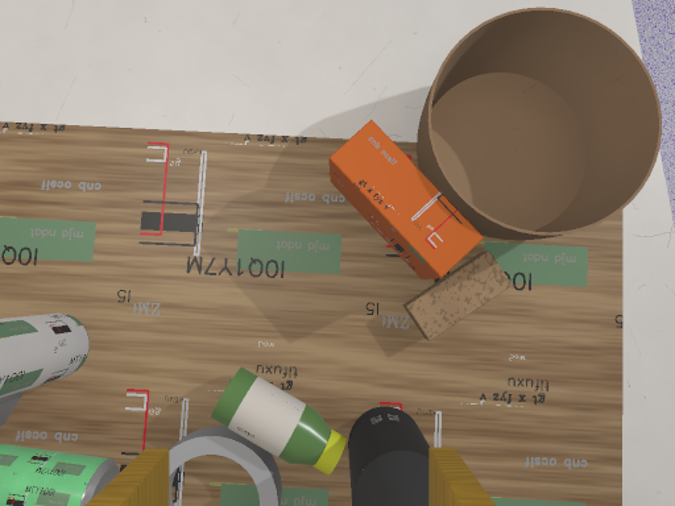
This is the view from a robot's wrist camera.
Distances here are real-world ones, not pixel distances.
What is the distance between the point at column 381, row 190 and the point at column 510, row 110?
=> 16.1 cm.
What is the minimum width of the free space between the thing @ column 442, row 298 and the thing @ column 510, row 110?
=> 1.1 cm.
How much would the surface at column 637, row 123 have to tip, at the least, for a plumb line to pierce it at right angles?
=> 89°.
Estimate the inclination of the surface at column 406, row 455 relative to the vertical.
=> 1°.
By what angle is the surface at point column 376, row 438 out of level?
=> 90°.
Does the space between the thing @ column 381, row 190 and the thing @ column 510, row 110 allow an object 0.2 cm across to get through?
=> Yes.
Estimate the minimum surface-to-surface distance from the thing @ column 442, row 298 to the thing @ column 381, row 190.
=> 0.9 cm.
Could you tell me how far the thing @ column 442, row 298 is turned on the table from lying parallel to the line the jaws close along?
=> 34°.
